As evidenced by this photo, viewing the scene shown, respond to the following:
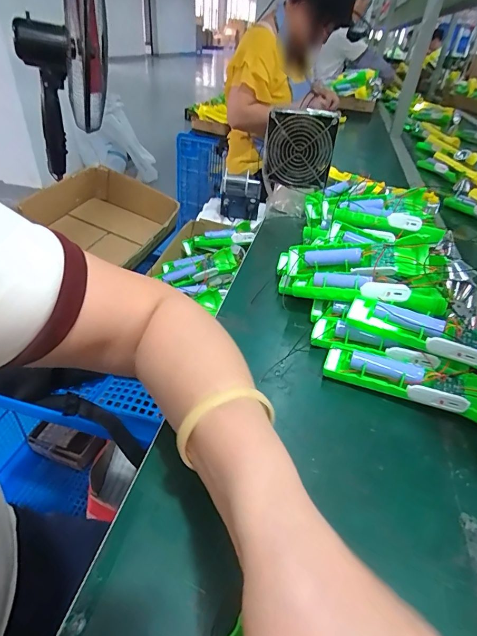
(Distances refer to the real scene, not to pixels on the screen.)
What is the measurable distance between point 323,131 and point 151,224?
0.427 metres

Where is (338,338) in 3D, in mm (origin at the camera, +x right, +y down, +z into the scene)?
(111, 23, 413)

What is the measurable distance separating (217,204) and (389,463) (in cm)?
106.8

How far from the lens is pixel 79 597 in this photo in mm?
222

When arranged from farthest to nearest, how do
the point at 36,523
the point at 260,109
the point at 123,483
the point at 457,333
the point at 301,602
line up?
the point at 260,109, the point at 123,483, the point at 36,523, the point at 457,333, the point at 301,602

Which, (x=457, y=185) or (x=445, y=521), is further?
(x=457, y=185)

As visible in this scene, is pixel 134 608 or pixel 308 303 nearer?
pixel 134 608

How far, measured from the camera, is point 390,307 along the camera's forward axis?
0.385m

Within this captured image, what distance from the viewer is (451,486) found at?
30.0cm

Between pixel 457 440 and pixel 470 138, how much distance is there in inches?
65.84

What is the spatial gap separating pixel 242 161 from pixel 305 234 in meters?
1.183

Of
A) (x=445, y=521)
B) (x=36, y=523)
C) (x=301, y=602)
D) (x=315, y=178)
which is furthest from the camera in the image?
(x=315, y=178)

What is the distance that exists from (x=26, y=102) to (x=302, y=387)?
1247mm

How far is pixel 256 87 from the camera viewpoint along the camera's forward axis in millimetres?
1397

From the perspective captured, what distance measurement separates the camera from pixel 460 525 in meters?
0.273

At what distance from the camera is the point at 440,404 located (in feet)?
1.110

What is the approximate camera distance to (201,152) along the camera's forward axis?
85.13 inches

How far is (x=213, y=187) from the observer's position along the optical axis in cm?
224.1

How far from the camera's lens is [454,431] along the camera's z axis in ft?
1.118

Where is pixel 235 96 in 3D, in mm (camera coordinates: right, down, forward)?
(-11, -854, 1428)

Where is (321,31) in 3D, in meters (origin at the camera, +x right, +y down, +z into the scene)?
(0.289, -0.998, 1.289)

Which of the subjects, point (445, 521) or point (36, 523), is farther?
point (36, 523)

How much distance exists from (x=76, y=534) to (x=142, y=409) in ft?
0.723
